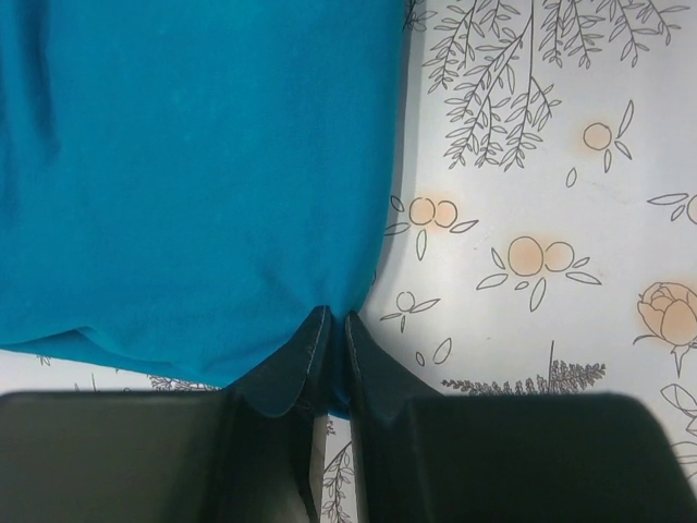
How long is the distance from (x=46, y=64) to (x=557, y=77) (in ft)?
0.642

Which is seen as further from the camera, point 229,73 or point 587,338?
point 229,73

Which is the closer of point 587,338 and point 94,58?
point 587,338

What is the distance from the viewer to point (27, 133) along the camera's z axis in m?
0.175

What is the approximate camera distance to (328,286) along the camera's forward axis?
15.0cm

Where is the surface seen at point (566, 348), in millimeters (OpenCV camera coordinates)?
(71, 26, 133)

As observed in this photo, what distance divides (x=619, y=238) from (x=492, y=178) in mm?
42

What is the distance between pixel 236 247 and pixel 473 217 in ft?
0.278

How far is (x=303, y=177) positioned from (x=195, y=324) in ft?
0.226

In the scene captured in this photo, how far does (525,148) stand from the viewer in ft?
0.453

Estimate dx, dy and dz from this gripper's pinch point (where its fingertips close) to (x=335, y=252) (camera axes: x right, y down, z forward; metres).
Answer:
(0.000, -0.023, 0.000)

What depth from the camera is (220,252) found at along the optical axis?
0.160m

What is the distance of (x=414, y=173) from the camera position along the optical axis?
0.148 m

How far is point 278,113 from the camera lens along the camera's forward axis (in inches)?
5.98

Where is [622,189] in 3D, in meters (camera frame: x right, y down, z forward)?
(0.087, -0.023, 0.130)

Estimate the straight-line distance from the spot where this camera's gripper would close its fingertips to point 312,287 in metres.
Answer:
0.014

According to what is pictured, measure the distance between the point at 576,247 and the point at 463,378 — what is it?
5.5cm

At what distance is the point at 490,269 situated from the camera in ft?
0.460

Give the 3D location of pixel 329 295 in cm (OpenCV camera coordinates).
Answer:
(-0.4, 1.1, 15.0)

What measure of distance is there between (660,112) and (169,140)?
16.7 centimetres

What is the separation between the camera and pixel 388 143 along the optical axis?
5.73 inches

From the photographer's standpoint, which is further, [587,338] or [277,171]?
[277,171]

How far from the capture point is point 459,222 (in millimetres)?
143

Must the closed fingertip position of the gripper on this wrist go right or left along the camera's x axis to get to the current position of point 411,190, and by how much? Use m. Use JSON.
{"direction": "right", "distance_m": 0.026}

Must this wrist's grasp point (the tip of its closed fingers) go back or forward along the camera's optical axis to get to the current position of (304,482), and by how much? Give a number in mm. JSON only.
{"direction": "back", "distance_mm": 66}
